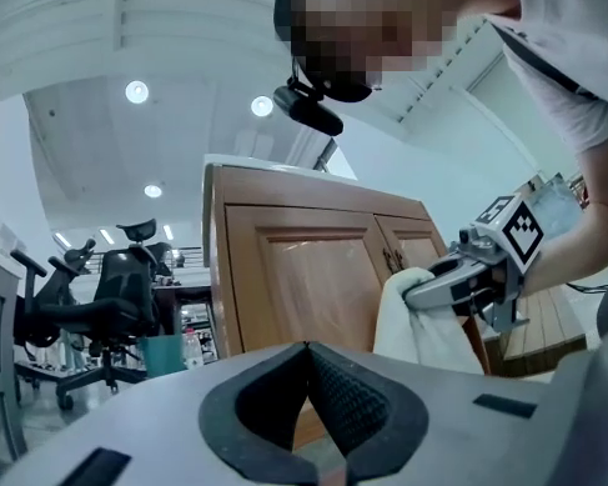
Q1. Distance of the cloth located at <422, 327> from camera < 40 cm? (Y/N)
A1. Y

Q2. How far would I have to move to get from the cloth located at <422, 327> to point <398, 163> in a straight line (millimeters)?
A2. Around 3697 mm.

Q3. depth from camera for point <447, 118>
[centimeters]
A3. 219.9 cm, roughly.

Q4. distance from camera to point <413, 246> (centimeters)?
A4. Maybe 39.5 cm.

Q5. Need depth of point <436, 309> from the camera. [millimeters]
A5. 196 mm or so.

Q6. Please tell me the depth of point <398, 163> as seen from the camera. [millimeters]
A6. The camera is 3127 mm from point <398, 163>.

